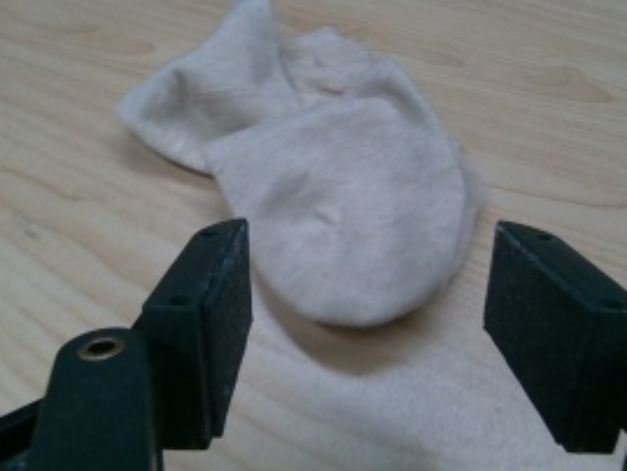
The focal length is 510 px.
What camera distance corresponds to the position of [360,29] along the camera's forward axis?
26.4 centimetres

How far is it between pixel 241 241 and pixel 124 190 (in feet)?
0.393

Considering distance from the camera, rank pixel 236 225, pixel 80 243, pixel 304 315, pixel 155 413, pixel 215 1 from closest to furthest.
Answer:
pixel 155 413, pixel 236 225, pixel 304 315, pixel 80 243, pixel 215 1

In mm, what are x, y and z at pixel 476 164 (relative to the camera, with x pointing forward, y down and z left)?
(197, -28, -64)

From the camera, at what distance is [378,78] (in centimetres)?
18.2

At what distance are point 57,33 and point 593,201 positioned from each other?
0.910ft

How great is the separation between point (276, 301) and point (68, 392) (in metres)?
0.104

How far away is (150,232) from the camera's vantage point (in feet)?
0.608

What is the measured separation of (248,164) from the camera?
0.564 feet

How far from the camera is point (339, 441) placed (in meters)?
0.135

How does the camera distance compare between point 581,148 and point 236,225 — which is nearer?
point 236,225

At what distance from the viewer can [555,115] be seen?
21.3 cm

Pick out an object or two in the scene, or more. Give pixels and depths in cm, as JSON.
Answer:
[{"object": "sock", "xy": [336, 183], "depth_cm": 17.1}]

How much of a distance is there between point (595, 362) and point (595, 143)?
0.523ft

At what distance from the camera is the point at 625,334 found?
6.9 centimetres

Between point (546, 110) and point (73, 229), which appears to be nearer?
point (73, 229)

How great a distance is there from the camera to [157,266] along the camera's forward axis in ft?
0.574

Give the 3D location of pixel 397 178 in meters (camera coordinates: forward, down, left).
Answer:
(0.166, -0.019, -0.028)
